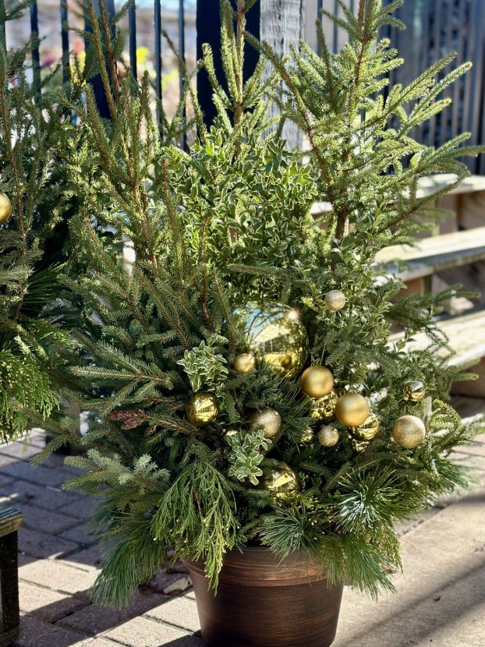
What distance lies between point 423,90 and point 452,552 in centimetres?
165

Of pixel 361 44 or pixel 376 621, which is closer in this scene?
pixel 361 44

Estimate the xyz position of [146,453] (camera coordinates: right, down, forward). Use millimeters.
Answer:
(-234, 318, 2102)

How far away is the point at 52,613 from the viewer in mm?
2647

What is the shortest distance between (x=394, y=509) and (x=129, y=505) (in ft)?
2.26

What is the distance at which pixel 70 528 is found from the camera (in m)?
3.30

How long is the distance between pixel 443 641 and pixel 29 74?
4.07m

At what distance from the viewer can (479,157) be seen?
21.2ft

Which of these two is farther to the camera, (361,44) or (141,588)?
(141,588)

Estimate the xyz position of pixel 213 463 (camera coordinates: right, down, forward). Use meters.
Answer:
(-0.07, 0.34, 2.07)

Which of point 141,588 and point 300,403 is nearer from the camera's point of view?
point 300,403

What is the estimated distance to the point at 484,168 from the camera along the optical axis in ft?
21.0

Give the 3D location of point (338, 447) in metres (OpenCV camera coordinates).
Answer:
(0.25, 0.32, 2.24)

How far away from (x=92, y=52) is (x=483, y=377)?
2834mm

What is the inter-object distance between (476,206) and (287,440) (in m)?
4.19

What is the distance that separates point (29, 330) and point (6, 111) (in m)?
0.54

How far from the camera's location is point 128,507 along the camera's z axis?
227cm

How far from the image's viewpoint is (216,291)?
2.05 m

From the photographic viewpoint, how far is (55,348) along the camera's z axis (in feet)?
7.01

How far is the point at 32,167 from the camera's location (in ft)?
7.02

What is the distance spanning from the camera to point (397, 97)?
7.06 feet
